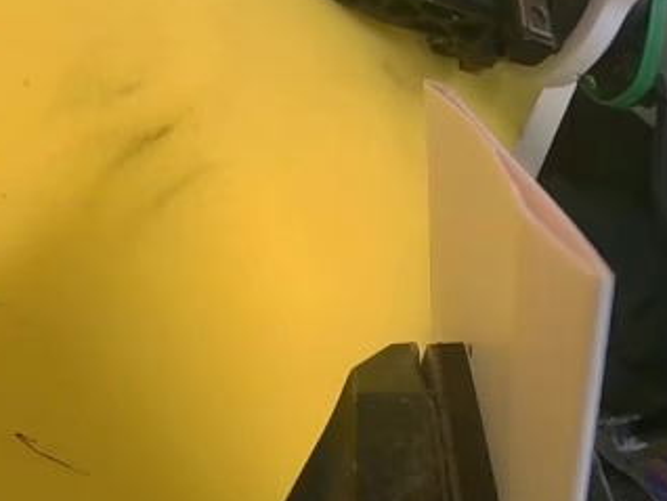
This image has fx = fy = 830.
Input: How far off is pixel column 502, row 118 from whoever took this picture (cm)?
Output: 31.5 cm
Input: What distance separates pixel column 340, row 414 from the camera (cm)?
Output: 7.5 cm
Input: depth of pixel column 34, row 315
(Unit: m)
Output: 0.139 m
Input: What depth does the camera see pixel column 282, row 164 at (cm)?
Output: 20.8 cm
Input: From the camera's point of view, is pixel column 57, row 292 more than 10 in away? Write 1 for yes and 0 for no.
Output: 0
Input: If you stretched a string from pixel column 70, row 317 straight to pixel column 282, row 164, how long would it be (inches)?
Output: 3.1 in
